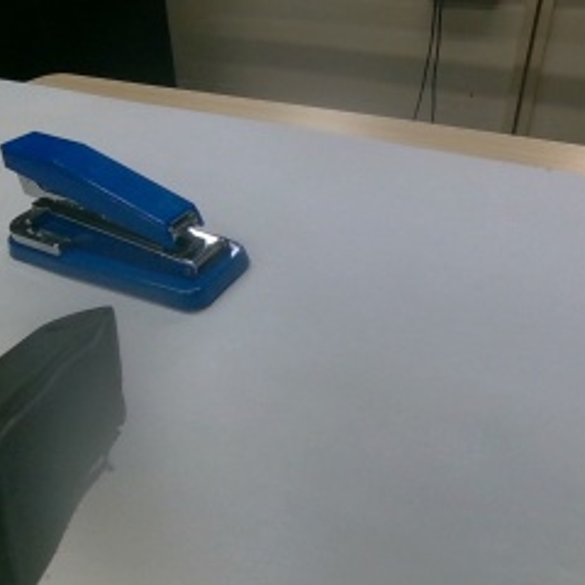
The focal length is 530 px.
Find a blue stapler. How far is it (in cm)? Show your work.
Pixel: (106, 230)
Opposite edges: (101, 283), (135, 171)
Size in the image = √((135 − 101)² + (283 − 171)²) = 117 px
Physical size ≈ 5.7 cm
Distance = focal length × physical size ÷ size in the image = 530 × 5.7 ÷ 117 = 25.8 cm
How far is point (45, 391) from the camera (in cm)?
6.8
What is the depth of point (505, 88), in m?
1.362
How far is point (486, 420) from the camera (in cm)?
19.2
